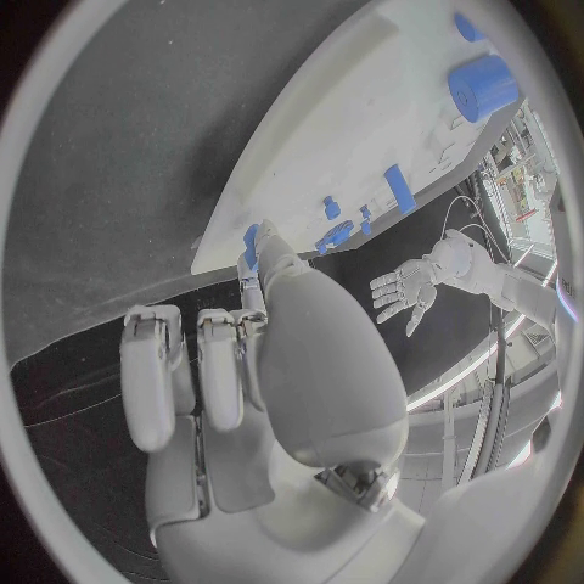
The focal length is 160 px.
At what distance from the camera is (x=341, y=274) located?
1.127m

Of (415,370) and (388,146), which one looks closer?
(388,146)

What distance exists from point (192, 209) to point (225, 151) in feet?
0.148

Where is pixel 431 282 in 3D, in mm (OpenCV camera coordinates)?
(344, -17, 301)

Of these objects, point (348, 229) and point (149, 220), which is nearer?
point (149, 220)

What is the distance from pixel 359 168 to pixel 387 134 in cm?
3.3

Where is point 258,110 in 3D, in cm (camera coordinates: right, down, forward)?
(-1.4, -7.4, 6.3)

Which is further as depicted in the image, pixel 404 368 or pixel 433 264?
pixel 404 368

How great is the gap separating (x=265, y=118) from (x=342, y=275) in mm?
1133

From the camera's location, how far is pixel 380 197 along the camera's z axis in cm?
21.1

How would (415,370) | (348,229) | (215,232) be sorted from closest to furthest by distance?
1. (215,232)
2. (348,229)
3. (415,370)

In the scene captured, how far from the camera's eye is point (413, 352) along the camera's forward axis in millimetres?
939

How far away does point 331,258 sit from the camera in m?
1.126

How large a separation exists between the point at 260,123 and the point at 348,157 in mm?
60

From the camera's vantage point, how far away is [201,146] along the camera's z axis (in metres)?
0.066

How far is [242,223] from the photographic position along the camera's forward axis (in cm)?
14.1

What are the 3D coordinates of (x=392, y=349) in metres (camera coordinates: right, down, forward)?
(0.753, 0.332, 1.004)

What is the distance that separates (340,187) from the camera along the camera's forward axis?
129mm

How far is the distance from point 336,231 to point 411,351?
1.130 m

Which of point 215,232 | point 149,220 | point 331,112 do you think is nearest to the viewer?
point 331,112

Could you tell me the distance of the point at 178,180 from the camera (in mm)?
75

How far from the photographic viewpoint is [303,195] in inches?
4.61
